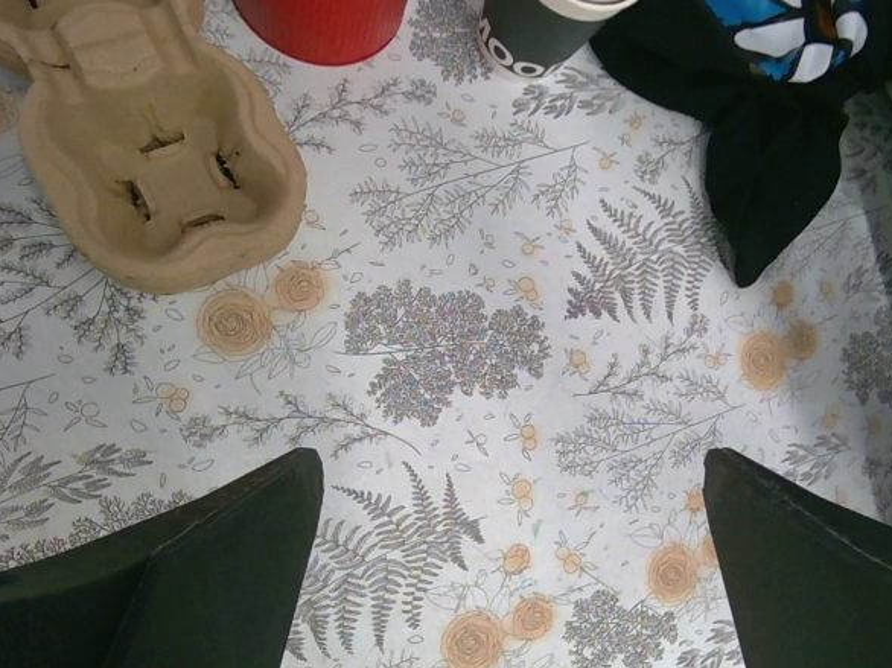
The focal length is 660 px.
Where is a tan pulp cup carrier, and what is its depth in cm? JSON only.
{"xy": [165, 163], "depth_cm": 33.1}
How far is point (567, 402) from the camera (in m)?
0.436
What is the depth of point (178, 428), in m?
0.355
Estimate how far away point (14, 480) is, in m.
0.327
